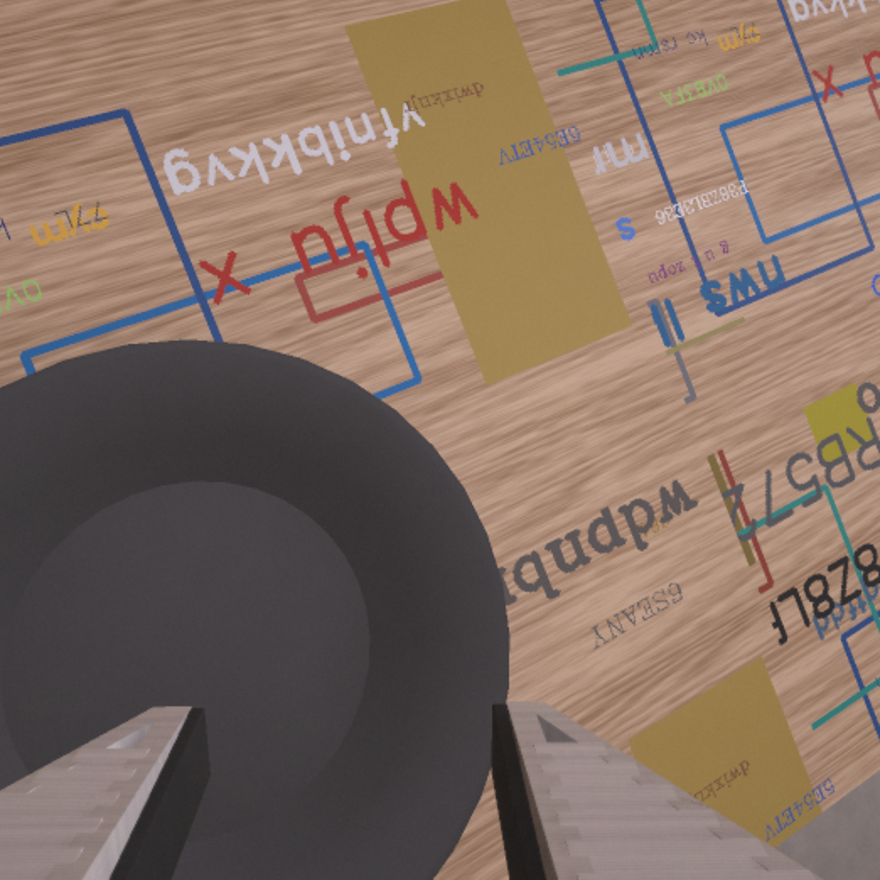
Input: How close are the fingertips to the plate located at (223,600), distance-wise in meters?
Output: 0.105m
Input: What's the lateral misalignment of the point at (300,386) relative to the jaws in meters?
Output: left by 0.021m
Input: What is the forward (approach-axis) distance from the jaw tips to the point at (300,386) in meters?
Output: 0.100m
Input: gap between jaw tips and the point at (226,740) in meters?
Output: 0.112m
